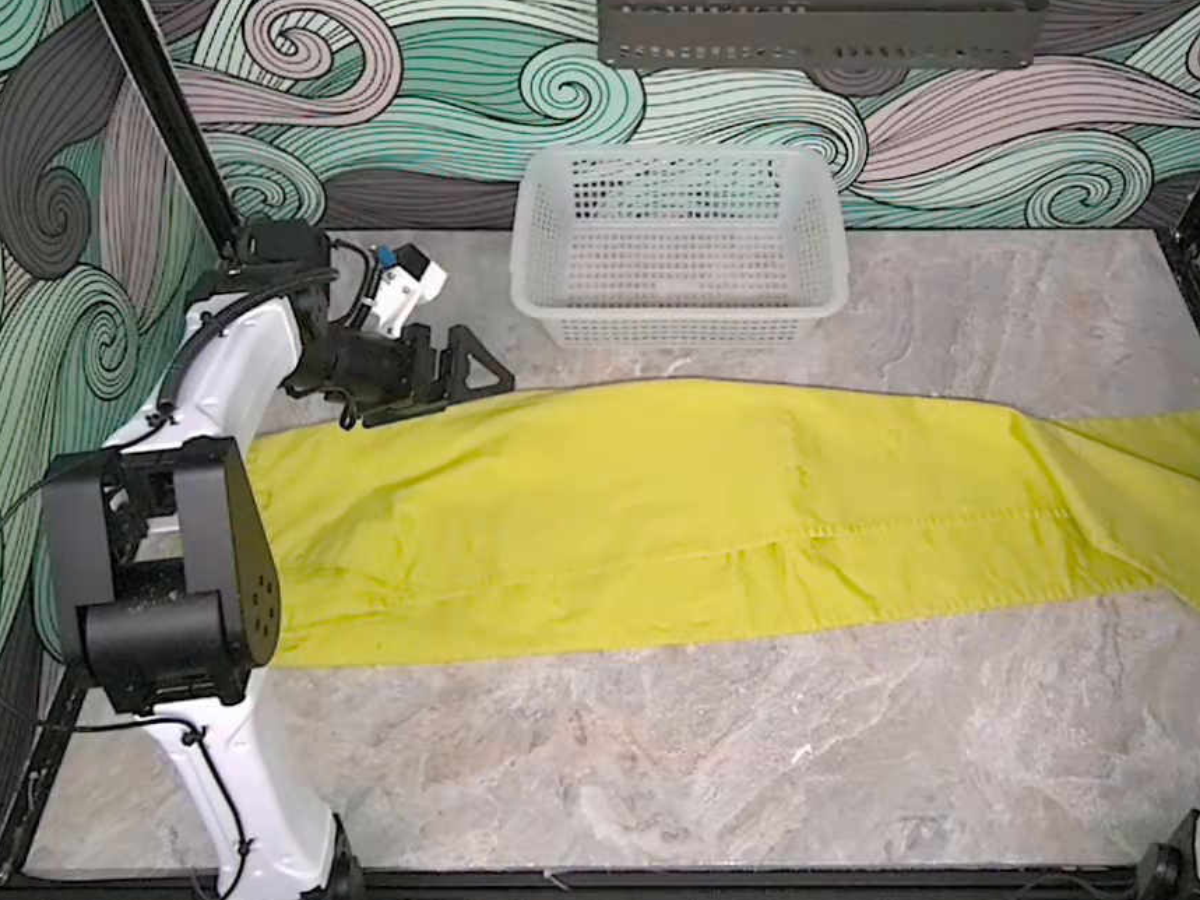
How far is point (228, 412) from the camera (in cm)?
57.1
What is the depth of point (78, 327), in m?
0.968
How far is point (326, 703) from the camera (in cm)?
87.6
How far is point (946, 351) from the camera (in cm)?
112.4
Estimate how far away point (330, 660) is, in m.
0.902
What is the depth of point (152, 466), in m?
0.531
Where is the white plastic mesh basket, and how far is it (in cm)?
(623, 249), 121.4 cm
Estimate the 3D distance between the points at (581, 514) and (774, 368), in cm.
27.6
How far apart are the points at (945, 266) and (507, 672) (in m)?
0.684
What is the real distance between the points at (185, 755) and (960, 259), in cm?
95.6
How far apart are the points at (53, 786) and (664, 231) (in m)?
0.802
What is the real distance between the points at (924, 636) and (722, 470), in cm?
24.0
